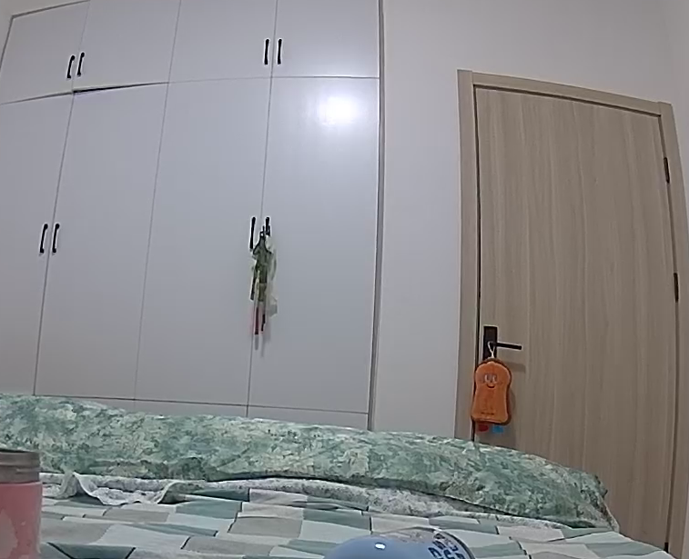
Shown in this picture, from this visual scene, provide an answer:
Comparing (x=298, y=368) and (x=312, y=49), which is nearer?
(x=298, y=368)

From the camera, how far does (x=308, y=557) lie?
0.630m

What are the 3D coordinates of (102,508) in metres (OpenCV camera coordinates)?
(-0.382, 0.353, 0.972)

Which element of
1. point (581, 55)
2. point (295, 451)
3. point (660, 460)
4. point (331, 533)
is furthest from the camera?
point (581, 55)

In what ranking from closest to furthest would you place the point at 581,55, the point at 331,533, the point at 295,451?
the point at 331,533, the point at 295,451, the point at 581,55

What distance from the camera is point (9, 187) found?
266.1cm

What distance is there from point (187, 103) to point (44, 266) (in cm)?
88.8

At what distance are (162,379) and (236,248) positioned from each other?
56.0 cm

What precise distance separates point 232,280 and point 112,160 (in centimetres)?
75.1

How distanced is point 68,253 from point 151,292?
1.340 ft

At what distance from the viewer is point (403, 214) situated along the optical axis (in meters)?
2.532

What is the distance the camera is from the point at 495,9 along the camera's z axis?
9.136ft

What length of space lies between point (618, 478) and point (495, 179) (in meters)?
1.191

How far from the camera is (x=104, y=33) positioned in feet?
9.300

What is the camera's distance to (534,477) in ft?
3.875

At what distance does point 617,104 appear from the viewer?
2644mm

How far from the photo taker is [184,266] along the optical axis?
2.510m

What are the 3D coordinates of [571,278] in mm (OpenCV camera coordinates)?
(844, -39, 2449)

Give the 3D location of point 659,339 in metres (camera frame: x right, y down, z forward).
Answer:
(1.198, 0.159, 2.382)

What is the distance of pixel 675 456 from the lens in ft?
7.431

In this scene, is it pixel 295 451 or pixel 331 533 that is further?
pixel 295 451

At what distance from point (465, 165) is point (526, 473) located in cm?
159.7

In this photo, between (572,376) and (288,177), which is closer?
(572,376)
